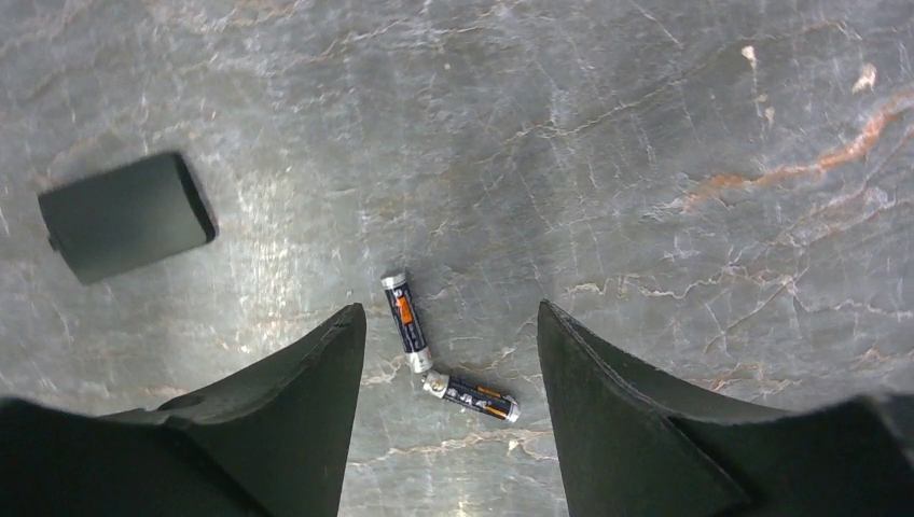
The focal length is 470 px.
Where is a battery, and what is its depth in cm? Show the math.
Position in the image: (445, 387)
Edge pixels: (423, 380), (518, 412)
Span in pixels = sqrt((518 - 423)**2 + (412 - 380)**2) = 100 px
Physical span ~ 4.3 cm
Depth = focal length * physical span / span in pixels = 470 * 4.3 / 100 = 20.2 cm
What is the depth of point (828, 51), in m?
0.18
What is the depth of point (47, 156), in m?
0.18
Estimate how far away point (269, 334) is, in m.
0.20
